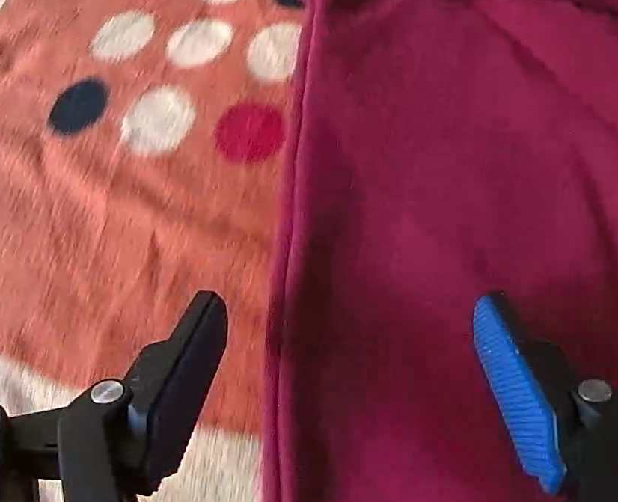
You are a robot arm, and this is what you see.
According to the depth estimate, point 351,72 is 176 mm from the camera.
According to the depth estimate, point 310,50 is 182 mm from the camera.
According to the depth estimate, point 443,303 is 139 mm from the camera.
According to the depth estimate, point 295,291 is 140 mm from the camera.
